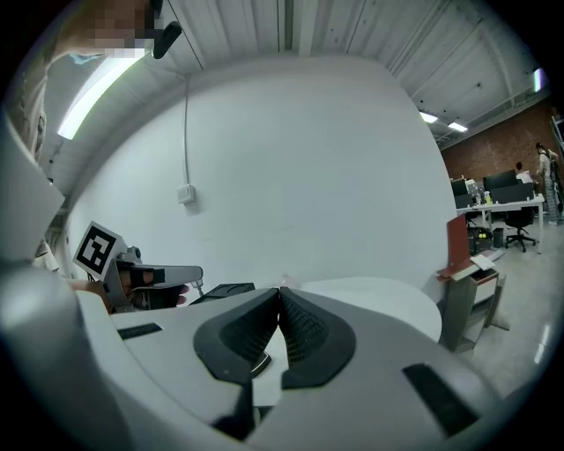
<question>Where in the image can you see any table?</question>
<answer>(379, 295)</answer>
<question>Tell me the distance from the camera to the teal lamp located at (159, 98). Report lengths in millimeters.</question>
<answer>Not in frame.</answer>
